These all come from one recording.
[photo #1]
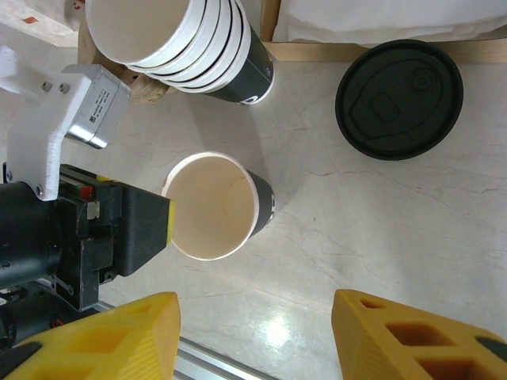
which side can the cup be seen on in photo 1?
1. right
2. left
2
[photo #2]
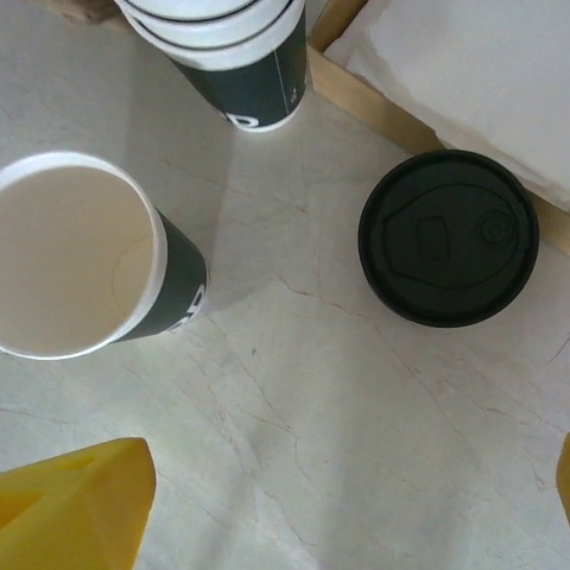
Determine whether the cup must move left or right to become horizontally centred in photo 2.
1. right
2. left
1
